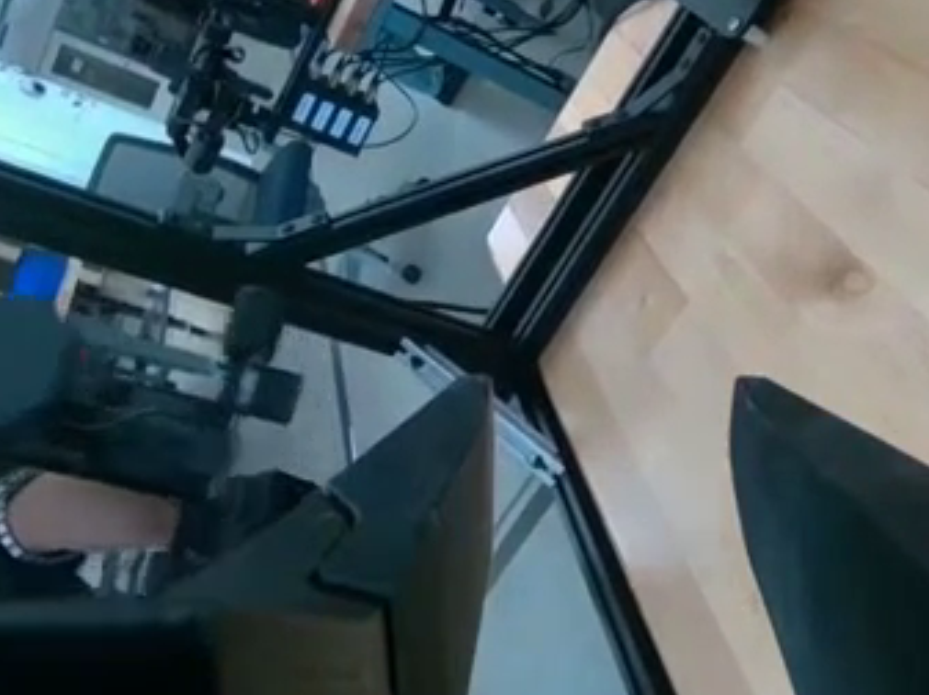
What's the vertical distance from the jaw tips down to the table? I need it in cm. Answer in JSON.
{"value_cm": 28.4}
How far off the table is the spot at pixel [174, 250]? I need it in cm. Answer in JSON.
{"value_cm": 27.9}
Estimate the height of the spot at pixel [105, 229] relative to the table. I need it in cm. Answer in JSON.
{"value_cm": 32.2}
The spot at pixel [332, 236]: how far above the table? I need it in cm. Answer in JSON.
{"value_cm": 19.0}
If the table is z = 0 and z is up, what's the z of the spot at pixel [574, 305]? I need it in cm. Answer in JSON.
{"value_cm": 0.0}
